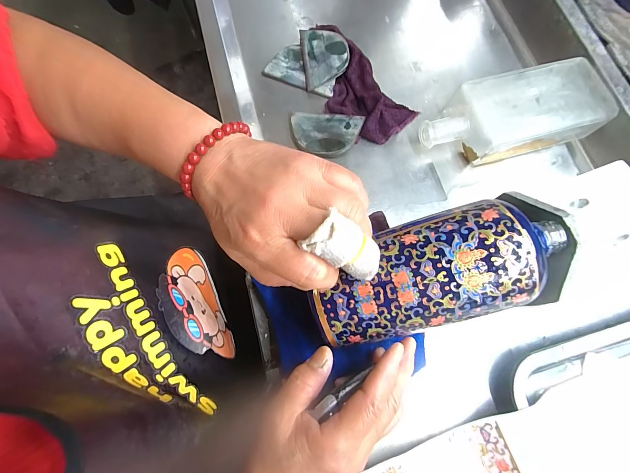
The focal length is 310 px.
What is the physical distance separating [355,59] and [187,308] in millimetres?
358

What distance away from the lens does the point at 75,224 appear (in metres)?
0.21

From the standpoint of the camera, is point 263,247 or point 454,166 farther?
point 454,166

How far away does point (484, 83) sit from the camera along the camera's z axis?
366mm

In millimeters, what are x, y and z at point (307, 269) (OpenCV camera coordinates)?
(-4, 19, 173)

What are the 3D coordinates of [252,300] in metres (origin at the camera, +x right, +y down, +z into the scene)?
(-0.064, 0.065, 0.312)

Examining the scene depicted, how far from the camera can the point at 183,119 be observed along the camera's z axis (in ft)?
0.69

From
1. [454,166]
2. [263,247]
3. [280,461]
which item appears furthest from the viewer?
[454,166]

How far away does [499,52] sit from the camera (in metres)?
0.44

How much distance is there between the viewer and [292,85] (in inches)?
16.04

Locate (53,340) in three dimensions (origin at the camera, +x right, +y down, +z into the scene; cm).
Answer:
(-15.0, 6.0, 17.6)

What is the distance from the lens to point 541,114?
357 millimetres

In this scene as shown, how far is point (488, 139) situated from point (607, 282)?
189 mm

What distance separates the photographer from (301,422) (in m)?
0.21

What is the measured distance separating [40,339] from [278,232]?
0.14 meters

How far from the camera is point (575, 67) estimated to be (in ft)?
1.24

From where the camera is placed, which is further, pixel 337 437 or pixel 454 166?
pixel 454 166

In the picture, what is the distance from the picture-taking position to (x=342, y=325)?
222mm

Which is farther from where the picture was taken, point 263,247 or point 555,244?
point 555,244

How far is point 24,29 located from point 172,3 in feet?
3.75

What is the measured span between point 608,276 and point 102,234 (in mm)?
467

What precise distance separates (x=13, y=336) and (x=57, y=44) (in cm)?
20.9

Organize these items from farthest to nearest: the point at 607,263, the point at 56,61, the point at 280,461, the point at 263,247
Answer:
the point at 607,263 > the point at 56,61 > the point at 280,461 > the point at 263,247
